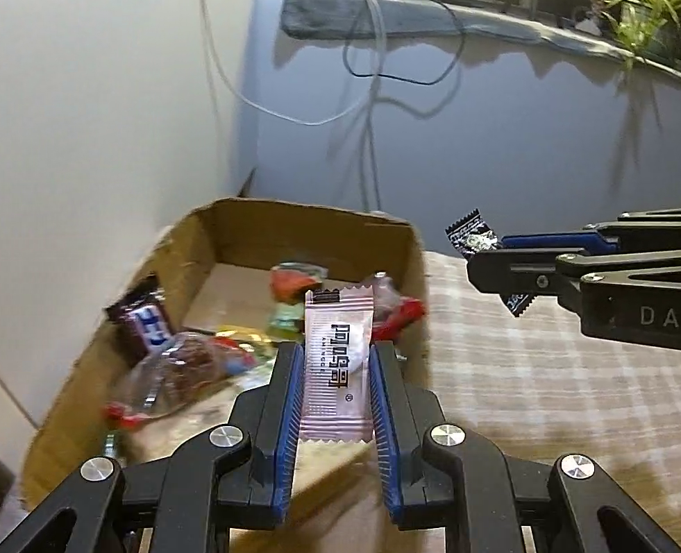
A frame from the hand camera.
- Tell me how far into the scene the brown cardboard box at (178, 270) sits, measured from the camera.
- It's roughly 0.291 m from the lens.
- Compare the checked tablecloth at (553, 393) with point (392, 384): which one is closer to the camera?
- Point (392, 384) is nearer.
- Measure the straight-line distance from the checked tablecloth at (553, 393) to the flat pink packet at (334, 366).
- Just about 0.219 m.
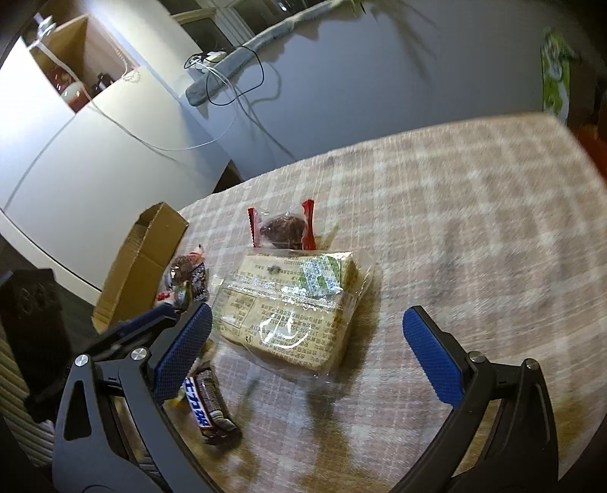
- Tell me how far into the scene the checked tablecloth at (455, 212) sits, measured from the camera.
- It's roughly 0.157 m from the lens.
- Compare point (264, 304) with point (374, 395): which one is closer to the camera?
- Point (374, 395) is nearer.
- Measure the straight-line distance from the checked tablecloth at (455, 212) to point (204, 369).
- Just about 0.264 m.
